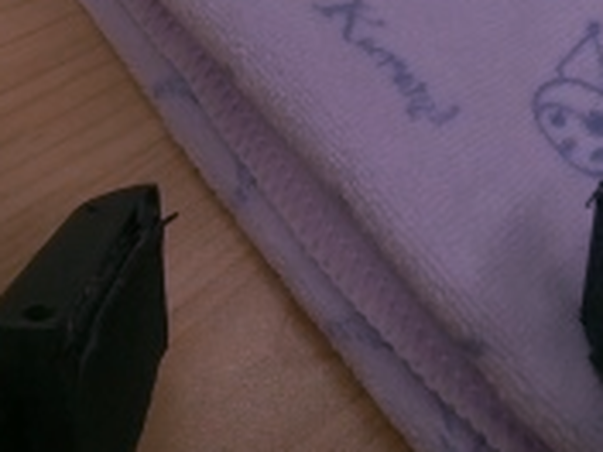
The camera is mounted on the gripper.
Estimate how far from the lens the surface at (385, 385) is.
0.113 metres
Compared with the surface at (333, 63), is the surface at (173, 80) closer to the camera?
no
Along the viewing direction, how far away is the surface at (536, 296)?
0.088 metres
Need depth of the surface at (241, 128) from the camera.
0.119 metres
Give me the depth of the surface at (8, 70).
0.141 metres
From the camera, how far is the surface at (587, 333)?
0.089 metres
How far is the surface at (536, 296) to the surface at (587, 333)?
0.008 metres
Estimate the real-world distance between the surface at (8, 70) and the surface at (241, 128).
0.053 metres
